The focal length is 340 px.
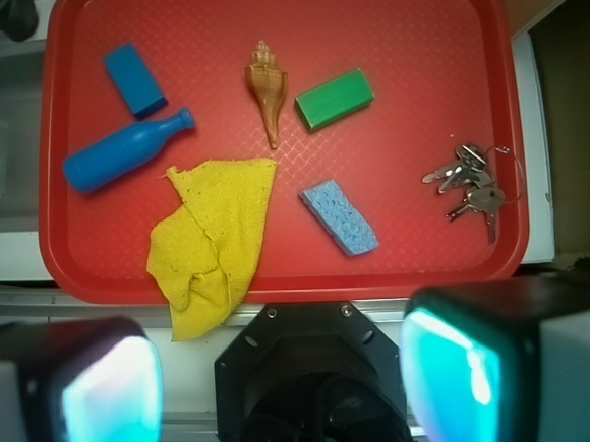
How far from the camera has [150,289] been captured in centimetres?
26.2

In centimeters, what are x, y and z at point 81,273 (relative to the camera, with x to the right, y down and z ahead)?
(-17.6, 4.4, 26.6)

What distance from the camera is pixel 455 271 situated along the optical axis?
0.290m

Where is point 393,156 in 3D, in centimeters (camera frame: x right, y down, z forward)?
(8.5, -5.6, 29.3)

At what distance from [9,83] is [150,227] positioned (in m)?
0.195

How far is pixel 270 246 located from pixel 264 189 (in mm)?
48

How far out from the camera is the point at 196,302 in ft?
0.846

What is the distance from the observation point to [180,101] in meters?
0.284

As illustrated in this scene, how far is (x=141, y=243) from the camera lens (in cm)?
27.3

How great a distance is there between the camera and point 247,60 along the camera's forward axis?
0.955 ft

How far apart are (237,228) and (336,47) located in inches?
7.27

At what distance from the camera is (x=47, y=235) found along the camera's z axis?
0.256m

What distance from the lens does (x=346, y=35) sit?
0.978 ft

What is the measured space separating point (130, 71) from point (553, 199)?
40.0 cm

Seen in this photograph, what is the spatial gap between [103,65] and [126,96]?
47mm

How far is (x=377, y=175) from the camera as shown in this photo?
0.291 meters

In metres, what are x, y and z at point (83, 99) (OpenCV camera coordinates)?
(-0.186, -0.108, 0.280)

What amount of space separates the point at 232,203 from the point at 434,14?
0.258m
